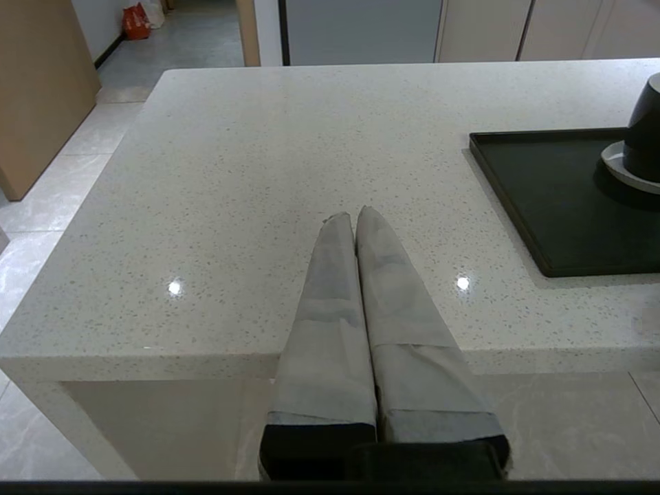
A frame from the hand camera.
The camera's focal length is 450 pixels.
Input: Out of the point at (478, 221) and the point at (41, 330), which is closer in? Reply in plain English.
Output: The point at (41, 330) is the nearer one.
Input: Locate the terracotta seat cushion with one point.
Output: I'd need a view that shows the terracotta seat cushion, and this one doesn't.
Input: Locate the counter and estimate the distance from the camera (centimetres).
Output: (285, 150), 57.8 cm
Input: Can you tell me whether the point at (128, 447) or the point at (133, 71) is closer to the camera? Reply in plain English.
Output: The point at (128, 447) is closer to the camera.
